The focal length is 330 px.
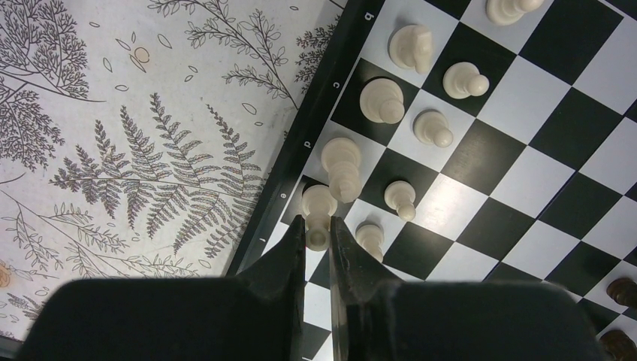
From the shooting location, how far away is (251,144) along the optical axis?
18.0cm

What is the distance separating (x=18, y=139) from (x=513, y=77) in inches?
10.28

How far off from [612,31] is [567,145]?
0.051 meters

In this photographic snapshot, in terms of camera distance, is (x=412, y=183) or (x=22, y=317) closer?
(x=412, y=183)

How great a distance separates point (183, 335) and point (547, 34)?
0.176 meters

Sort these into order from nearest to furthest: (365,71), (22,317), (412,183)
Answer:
(365,71), (412,183), (22,317)

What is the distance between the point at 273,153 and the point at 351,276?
115 millimetres

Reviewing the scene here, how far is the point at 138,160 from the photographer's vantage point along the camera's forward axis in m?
0.184

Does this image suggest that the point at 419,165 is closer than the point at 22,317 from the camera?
Yes

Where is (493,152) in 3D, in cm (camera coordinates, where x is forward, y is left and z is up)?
(16.2, -8.6, 1.6)

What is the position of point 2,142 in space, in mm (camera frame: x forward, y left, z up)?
(181, 179, 23)

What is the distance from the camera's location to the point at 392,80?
14.5 cm

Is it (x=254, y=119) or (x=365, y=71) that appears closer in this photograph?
(x=365, y=71)

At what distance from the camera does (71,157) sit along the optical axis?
0.604ft

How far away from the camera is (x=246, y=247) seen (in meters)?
0.188

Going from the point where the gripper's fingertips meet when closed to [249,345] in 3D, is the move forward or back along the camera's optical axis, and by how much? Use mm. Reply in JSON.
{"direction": "back", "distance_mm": 102}

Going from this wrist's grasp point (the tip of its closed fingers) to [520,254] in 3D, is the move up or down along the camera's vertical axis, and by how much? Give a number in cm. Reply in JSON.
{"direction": "down", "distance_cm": 2.3}

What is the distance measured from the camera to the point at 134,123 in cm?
17.6

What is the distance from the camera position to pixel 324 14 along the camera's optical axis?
0.503 feet

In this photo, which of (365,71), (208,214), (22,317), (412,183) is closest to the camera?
(365,71)

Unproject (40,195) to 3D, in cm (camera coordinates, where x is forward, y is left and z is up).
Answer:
(19.4, 17.0, -0.7)

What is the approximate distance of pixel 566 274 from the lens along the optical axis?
0.193 meters

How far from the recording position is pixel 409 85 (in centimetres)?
14.9

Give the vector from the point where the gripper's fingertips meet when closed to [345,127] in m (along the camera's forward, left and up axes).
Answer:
(0.008, -0.012, 0.046)

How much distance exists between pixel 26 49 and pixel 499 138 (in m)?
0.239

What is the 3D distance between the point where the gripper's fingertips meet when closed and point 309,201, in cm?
2.2

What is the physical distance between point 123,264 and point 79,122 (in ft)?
0.312
